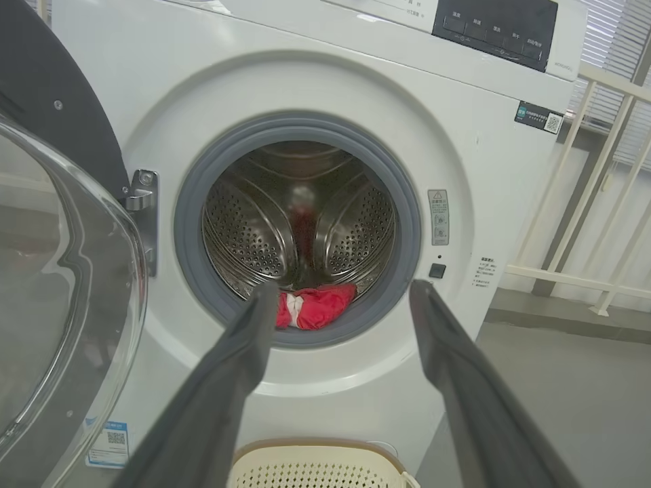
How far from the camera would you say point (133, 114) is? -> 379 millimeters
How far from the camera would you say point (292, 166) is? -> 763 millimeters
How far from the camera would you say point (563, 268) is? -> 1577 millimeters
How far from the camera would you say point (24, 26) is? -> 227 millimeters
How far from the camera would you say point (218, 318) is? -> 481 millimeters
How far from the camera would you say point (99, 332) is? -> 305 millimeters
